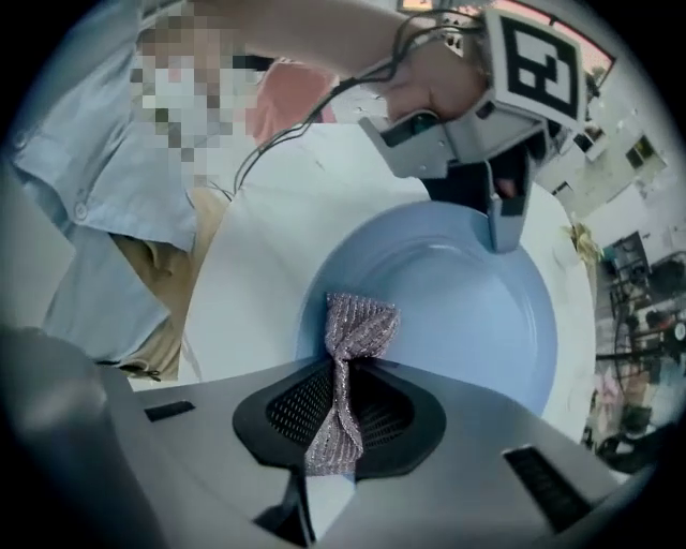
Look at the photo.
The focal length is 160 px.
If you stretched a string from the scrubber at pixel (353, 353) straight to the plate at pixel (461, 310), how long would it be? 0.110 metres
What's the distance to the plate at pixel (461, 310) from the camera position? 0.130 metres
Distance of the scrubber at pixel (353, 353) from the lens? 0.102 metres
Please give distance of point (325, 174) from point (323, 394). 0.225 metres
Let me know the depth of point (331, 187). 0.176 metres
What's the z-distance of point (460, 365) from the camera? 0.116 metres
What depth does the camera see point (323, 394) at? 0.090 metres
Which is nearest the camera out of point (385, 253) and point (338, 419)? point (338, 419)
